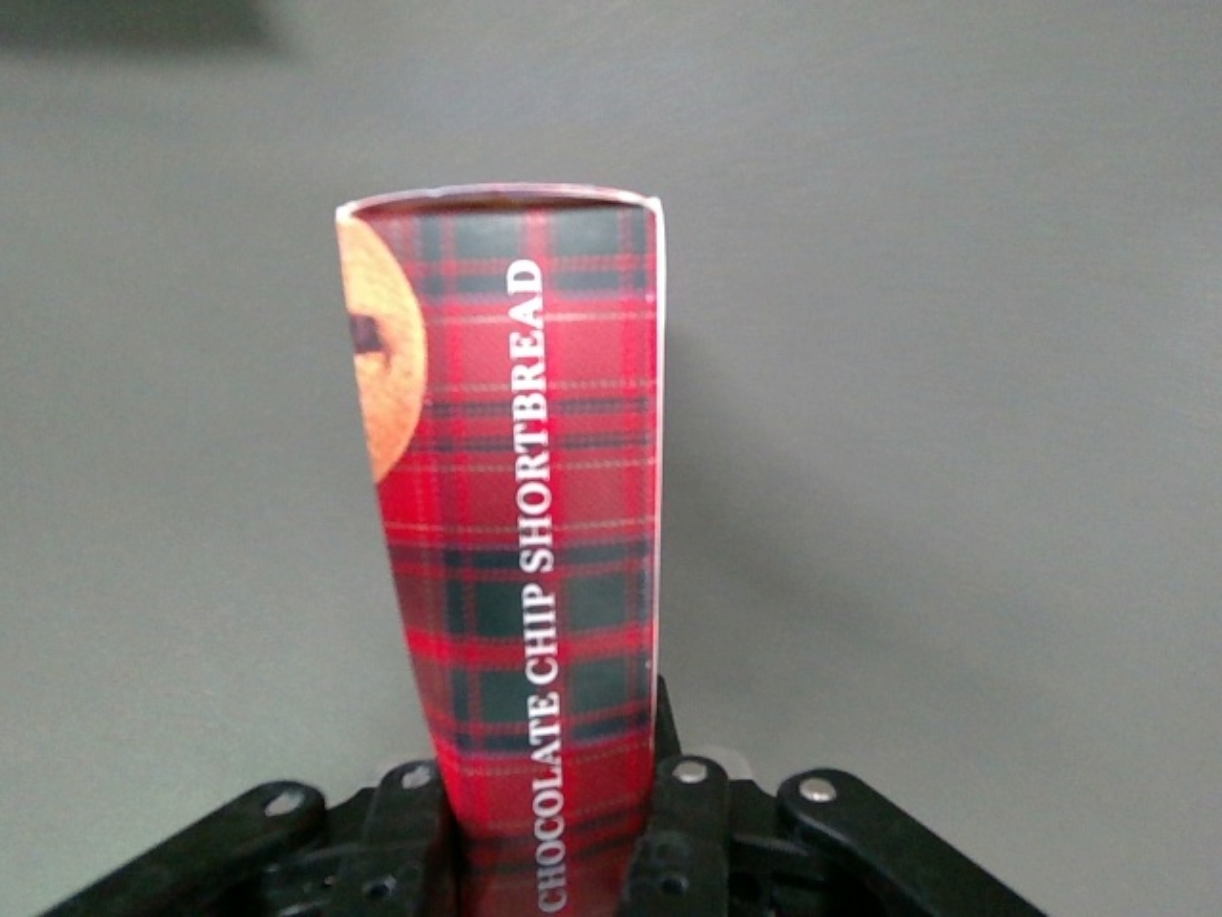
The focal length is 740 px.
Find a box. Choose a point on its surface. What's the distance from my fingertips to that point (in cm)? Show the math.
Where the fingertips would meet: pixel (561, 706), depth ≈ 16.3 cm
Box: pixel (506, 300), depth ≈ 8.3 cm
Ahead = object depth − fingertip depth = 8.3 − 16.3 = -8.0 cm
Right of the fingertips ≈ 0.0 cm
Down from the fingertips ≈ -7.1 cm
Distance = √(ahead² + right² + down²) = √((-8.0)² + 0.0² + (-7.1)²) = 10.7 cm
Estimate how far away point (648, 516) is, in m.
0.097
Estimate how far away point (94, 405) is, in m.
0.243
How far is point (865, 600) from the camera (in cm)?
24.3
